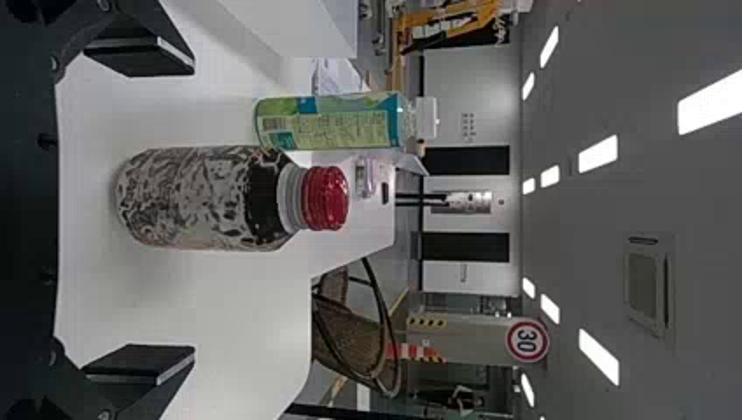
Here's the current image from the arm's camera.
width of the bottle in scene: 59 millimeters
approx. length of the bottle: 135 millimeters
